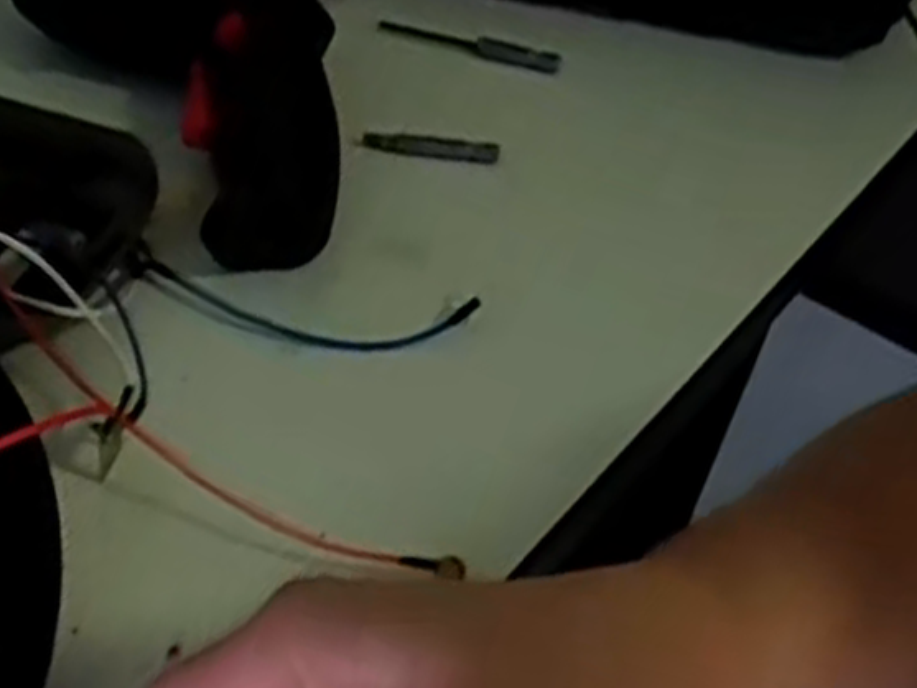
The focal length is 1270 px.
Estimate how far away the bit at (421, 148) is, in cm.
44.5
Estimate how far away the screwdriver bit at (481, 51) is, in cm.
47.8
